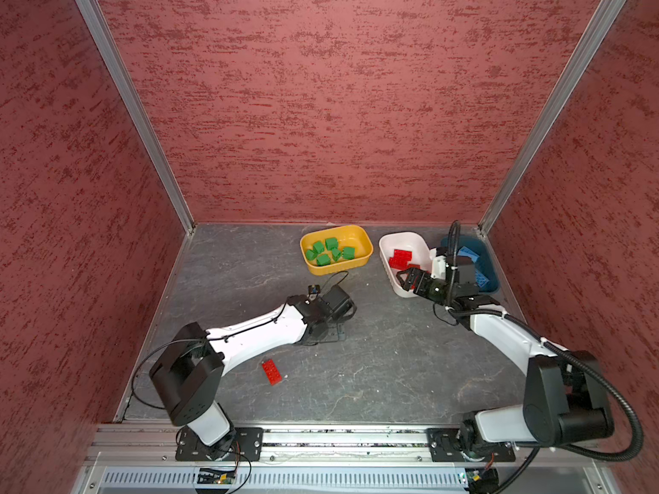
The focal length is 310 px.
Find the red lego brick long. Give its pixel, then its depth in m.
(273, 375), 0.853 m
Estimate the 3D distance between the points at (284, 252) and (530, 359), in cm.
84.4
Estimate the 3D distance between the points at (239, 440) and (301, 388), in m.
0.193
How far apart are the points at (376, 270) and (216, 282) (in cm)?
56.1
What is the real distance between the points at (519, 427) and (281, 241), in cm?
89.6
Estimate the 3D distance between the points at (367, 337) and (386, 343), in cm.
6.0
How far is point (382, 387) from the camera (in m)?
0.851
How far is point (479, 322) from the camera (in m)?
0.619
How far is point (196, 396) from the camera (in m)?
0.442
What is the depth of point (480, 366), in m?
0.889
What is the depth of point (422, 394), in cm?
84.2
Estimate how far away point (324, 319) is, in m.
0.624
